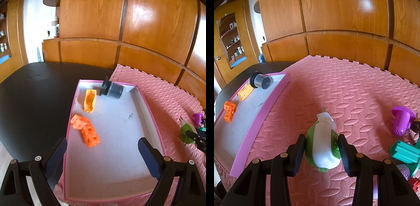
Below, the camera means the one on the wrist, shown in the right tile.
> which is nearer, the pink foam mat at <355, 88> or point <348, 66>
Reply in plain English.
Measured from the camera, the closer of the pink foam mat at <355, 88> and point <348, 66> is the pink foam mat at <355, 88>.
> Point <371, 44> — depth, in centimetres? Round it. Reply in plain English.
The range from the camera to point <371, 44> is 28 centimetres.
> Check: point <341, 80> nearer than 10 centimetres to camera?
Nope.
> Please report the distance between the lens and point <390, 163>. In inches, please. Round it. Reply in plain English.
From where the picture was taken, point <390, 163> is about 2 inches away.
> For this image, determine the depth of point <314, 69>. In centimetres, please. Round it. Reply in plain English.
The distance between the lens and point <314, 69> is 33 centimetres.
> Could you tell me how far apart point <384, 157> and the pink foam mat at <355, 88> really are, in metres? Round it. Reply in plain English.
Measured point to point, point <384, 157> and the pink foam mat at <355, 88> are 0.18 metres apart.
